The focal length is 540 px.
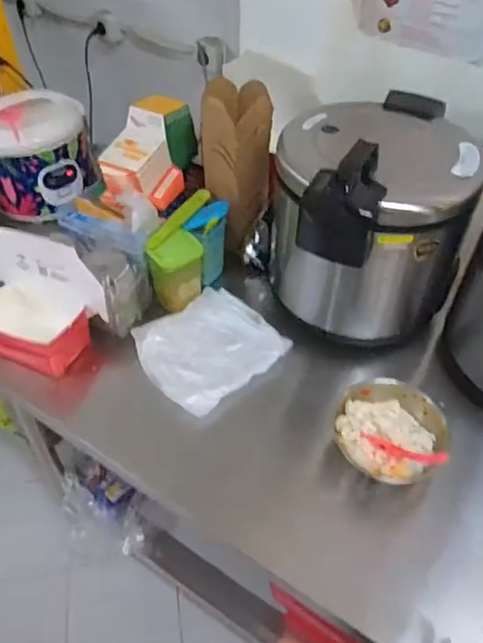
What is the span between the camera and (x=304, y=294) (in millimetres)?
1098

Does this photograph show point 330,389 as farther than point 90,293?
Yes

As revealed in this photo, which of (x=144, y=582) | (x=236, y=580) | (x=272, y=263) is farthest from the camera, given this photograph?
(x=144, y=582)

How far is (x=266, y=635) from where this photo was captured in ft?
4.034

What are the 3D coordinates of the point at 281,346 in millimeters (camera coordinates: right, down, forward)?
(79, 50, 1045)

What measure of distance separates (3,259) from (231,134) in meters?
0.508

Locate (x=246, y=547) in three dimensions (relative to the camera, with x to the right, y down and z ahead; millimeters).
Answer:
(14, 549, 1290)

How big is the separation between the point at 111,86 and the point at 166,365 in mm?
1126

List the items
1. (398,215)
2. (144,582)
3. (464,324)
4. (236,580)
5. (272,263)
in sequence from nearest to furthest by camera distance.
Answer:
(398,215), (464,324), (272,263), (236,580), (144,582)

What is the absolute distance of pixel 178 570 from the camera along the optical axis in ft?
4.632

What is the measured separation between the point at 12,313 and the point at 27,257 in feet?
0.374

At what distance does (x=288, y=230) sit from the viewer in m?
1.009

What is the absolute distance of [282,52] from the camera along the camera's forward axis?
119.9cm

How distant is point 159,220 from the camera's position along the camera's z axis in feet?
3.501

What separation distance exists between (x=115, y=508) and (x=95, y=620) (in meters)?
0.313

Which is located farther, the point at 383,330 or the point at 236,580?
the point at 236,580

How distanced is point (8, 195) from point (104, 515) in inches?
32.55

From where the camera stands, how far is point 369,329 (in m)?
1.115

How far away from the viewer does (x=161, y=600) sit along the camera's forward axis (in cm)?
146.9

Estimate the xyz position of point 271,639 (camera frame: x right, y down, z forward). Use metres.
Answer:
(0.071, 0.738, 1.224)

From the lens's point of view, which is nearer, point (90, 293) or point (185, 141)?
point (90, 293)

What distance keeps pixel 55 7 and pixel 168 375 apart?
1.594m

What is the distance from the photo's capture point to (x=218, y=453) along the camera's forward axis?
1.329 metres
